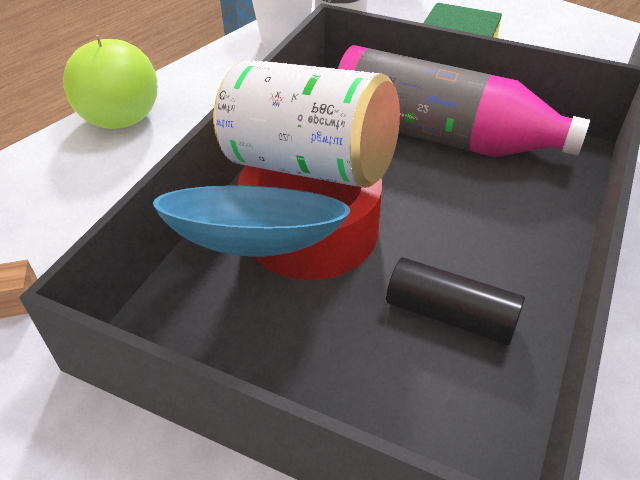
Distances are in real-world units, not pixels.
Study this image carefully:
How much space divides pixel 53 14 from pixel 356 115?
7.412ft

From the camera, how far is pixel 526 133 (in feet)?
1.650

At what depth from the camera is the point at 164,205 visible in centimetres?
37.8

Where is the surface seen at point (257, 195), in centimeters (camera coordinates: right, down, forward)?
(-4.4, -3.1, 43.2)

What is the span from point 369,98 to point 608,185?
23.6cm

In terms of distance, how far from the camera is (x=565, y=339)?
1.343ft

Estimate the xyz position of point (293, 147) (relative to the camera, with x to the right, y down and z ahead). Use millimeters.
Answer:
(-17, -59, 397)

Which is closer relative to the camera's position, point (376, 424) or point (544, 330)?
point (376, 424)

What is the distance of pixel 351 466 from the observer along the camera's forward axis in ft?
1.003

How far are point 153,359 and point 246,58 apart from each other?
437mm

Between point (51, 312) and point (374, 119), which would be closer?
point (51, 312)

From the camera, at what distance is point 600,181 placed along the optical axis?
1.706 feet

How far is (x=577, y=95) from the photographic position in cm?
54.4

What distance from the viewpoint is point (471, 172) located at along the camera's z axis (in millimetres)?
530

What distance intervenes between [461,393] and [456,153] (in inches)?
9.49

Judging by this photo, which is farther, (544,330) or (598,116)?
(598,116)

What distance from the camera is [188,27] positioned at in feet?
7.141
